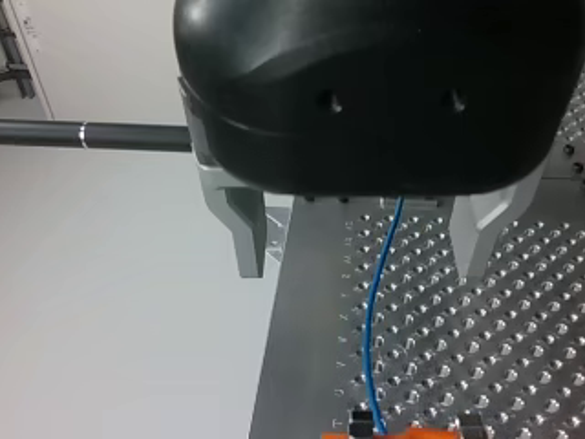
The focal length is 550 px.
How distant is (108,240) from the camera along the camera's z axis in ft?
4.936

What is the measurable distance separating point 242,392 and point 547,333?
2.766 feet

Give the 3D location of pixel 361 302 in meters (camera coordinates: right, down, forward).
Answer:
(0.048, 0.058, 0.384)

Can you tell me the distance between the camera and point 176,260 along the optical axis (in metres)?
1.429

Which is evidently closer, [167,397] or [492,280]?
[492,280]

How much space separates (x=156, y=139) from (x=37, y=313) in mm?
854

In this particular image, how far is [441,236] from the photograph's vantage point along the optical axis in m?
0.436

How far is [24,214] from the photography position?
161.0 centimetres

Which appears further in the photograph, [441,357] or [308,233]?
[308,233]

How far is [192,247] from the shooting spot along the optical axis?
4.802 ft

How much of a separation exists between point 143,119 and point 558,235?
5.461 ft

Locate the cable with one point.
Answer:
[372, 302]

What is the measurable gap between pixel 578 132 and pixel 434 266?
263 millimetres

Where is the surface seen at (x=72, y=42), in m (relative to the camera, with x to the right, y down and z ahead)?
(-0.670, -0.537, 1.757)

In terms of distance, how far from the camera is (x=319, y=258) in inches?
16.61

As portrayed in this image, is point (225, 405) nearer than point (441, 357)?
No

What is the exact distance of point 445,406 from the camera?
317 mm

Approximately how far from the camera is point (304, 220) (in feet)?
1.506
